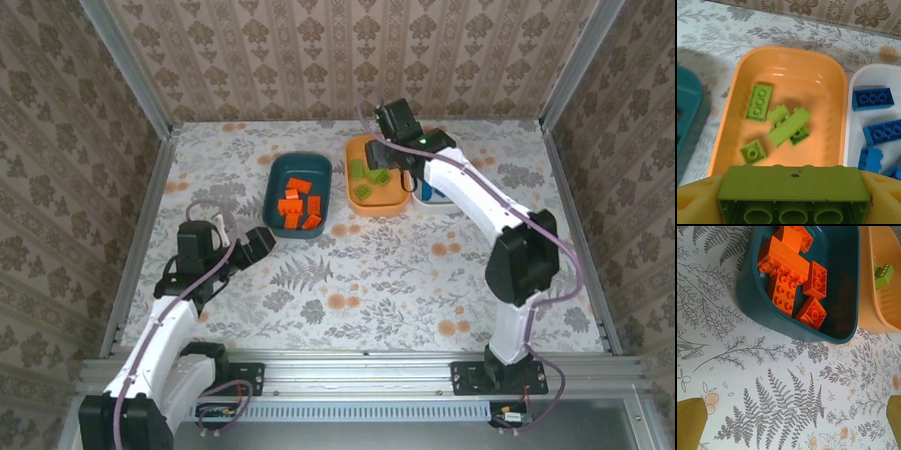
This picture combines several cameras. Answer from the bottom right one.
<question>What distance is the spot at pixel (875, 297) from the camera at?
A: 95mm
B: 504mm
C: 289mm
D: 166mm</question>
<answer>C</answer>
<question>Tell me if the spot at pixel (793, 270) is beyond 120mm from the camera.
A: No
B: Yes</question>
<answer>B</answer>
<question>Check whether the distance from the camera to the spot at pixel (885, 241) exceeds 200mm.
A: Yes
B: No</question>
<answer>A</answer>
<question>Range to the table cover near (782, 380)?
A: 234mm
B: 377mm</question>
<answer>A</answer>
